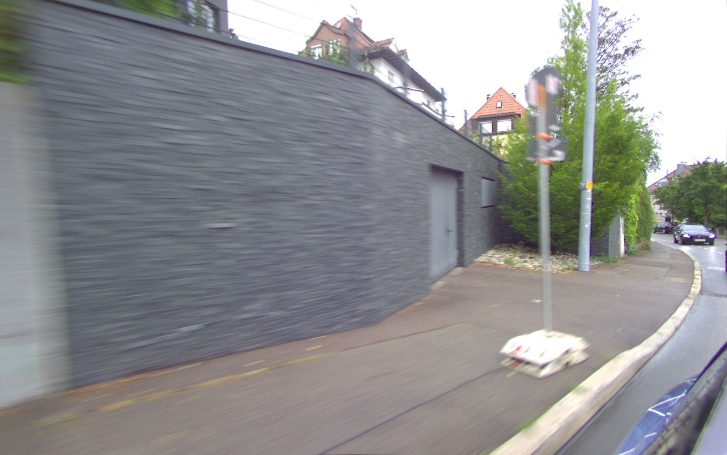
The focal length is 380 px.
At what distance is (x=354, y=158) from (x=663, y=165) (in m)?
29.3

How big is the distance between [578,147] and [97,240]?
1277 cm

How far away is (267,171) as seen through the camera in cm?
375

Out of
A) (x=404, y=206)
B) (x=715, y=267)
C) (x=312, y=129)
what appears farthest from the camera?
(x=715, y=267)

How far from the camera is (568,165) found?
37.6 feet

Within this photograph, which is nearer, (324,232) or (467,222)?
(324,232)

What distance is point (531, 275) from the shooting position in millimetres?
8783

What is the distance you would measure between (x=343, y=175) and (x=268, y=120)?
1.04 metres

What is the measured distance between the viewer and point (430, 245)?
24.3 ft

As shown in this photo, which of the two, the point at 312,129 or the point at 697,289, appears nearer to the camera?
the point at 312,129

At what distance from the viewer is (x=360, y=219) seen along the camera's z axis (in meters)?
4.53

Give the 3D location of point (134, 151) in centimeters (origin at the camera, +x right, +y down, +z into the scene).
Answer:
(-178, -55, 298)

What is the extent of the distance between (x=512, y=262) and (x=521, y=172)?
158 inches

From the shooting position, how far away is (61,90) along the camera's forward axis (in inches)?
107

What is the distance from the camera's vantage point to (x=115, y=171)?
2.95 metres

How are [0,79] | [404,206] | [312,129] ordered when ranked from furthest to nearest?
1. [404,206]
2. [312,129]
3. [0,79]

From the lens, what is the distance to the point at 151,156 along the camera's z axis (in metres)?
3.08

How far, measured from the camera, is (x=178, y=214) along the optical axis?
10.6 feet

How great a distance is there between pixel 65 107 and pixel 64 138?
22cm

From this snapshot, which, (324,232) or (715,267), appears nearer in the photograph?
(324,232)

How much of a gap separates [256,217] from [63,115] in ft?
5.42

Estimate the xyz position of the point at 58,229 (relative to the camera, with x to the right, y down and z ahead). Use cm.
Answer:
(-218, 5, 273)

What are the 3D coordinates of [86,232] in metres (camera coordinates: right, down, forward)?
(-2.05, 0.07, 2.84)
